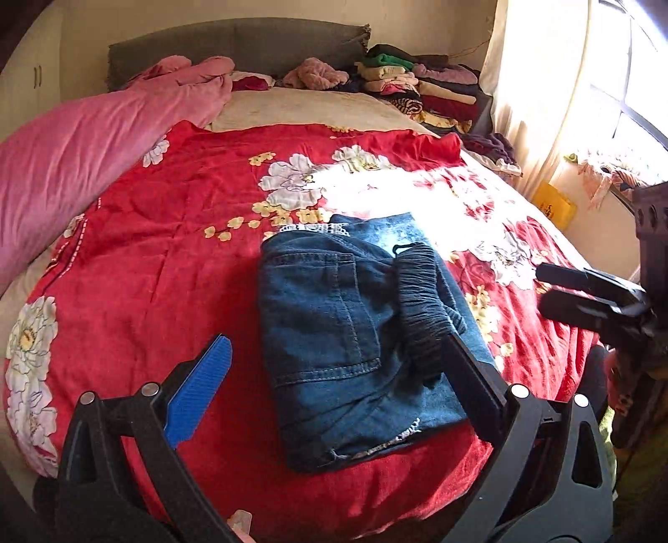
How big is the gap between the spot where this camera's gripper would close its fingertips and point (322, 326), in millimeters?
35

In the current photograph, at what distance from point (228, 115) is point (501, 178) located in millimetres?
1564

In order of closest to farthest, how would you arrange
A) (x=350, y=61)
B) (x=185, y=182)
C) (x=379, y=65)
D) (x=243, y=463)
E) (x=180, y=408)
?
(x=180, y=408) < (x=243, y=463) < (x=185, y=182) < (x=379, y=65) < (x=350, y=61)

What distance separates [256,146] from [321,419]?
47.4cm

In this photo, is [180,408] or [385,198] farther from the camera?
[385,198]

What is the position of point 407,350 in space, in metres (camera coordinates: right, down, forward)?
(0.051, 0.057, 0.163)

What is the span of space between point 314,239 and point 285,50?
1.975 metres

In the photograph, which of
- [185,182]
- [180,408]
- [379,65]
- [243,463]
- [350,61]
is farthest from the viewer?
[350,61]

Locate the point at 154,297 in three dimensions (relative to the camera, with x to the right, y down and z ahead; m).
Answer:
(-0.170, 0.029, 0.202)

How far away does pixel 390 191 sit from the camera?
0.394 meters

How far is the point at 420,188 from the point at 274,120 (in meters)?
0.564

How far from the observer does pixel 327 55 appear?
1489 mm

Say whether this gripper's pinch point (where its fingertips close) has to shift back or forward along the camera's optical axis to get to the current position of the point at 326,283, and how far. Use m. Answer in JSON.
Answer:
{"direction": "forward", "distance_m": 0.053}

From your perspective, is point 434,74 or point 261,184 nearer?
point 261,184

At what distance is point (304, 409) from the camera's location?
0.438 ft

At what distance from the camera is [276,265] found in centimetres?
19.5

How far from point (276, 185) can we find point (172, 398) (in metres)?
0.341

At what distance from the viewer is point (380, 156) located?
0.497 metres

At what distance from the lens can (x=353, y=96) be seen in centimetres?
131.5

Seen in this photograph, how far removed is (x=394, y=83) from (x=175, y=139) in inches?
61.30

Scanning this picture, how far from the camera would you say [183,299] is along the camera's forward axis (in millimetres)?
208

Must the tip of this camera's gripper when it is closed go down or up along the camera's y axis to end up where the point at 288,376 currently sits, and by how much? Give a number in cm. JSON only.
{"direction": "down", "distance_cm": 3.3}

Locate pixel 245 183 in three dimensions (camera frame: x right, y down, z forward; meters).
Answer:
(-0.129, -0.124, 0.351)

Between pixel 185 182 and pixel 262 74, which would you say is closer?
pixel 185 182

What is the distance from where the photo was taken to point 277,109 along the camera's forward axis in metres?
0.861

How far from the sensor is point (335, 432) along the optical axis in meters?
0.125

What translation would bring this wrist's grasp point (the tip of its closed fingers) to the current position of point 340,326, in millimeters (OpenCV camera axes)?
(5, 4, 35)
